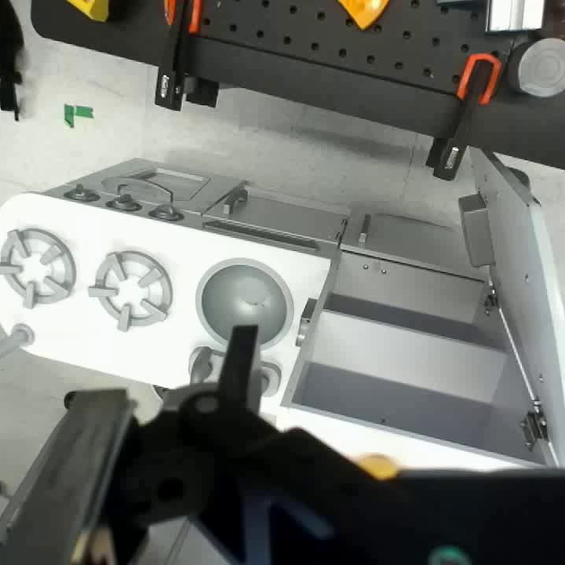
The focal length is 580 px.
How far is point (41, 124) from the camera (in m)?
1.36
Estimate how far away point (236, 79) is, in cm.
55.1
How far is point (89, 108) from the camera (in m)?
1.33
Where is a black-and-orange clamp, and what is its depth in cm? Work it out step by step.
Position in the image: (476, 89)
Edges: (438, 178), (490, 53)
Apparent size = √((490 - 438)² + (178 - 53)²) = 135 px
Real size ≈ 11.1 cm
Distance = focal length × real size / apparent size = 580 × 11.1 / 135 = 47.7 cm
